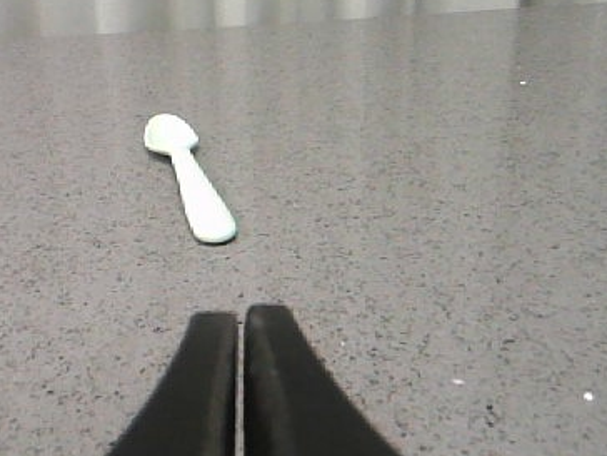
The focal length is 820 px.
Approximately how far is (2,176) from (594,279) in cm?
31.9

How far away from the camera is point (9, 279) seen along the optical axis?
369mm

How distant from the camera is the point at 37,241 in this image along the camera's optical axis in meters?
0.400

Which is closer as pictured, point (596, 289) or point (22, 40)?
point (596, 289)

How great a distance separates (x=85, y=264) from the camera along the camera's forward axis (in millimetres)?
380

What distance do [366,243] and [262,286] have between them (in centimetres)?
6.2

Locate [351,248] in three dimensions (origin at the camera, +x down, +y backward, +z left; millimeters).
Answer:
(9, -397, -22)

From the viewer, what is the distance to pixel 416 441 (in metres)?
0.282

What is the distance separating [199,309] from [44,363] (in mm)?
66

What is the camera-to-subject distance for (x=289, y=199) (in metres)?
0.443

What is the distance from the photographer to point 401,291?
36.3 centimetres

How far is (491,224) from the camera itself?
41.9 centimetres

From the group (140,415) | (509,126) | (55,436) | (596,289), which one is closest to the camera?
(140,415)

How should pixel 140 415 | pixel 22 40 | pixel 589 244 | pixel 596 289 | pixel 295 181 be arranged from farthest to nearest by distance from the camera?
1. pixel 22 40
2. pixel 295 181
3. pixel 589 244
4. pixel 596 289
5. pixel 140 415

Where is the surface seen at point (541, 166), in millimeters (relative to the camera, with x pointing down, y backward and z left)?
(-36, -483, -134)

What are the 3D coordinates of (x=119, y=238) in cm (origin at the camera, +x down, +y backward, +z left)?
(0.5, -40.4, 9.1)

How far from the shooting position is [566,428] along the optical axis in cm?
29.0

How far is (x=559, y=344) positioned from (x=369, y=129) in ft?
0.787

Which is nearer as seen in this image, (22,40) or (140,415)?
(140,415)

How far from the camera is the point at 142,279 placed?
0.370 m

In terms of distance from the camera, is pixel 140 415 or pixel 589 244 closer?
pixel 140 415

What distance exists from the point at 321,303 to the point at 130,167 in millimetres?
181

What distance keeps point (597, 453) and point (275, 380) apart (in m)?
0.214
